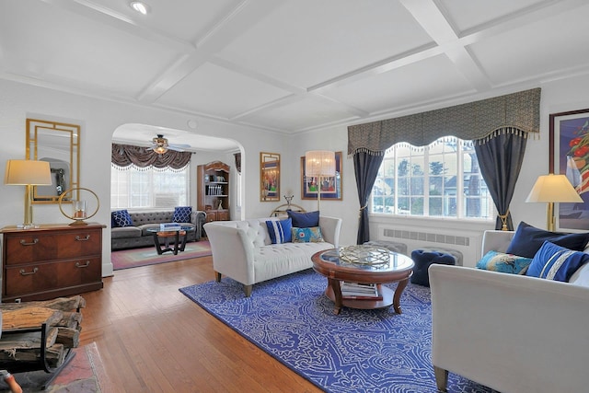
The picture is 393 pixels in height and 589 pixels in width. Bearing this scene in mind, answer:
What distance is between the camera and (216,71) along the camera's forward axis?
320 cm

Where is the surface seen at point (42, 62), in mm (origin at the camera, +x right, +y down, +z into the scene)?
(-2676, -1429, 2977)

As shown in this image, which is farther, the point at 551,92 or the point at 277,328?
the point at 551,92

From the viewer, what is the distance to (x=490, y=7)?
81.9 inches

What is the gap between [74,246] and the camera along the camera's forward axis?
339 centimetres

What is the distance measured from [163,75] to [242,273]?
8.15 feet

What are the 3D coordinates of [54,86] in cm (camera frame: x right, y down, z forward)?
(-306, -140, 357)

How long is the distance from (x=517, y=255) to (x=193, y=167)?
7832 millimetres

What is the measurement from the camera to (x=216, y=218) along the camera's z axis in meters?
8.20

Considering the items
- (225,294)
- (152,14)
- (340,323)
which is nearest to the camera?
(152,14)

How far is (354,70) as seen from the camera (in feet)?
10.4

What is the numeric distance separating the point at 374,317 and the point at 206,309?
66.2 inches

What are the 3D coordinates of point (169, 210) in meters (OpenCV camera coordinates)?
(-3.40, 0.38, 7.63)

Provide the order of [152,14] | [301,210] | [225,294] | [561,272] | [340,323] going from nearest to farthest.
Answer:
[561,272] < [152,14] < [340,323] < [225,294] < [301,210]

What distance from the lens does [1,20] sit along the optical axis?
89.1 inches

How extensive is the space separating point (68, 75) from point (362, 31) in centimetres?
336

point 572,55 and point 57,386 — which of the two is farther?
point 572,55

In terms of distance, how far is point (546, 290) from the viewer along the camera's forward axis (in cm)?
127

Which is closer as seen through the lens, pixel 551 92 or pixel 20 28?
pixel 20 28

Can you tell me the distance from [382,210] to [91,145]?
4.67 m

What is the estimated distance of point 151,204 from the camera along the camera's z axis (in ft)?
25.3

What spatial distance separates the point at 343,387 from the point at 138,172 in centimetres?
754

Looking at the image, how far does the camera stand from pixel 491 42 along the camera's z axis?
2.59 metres
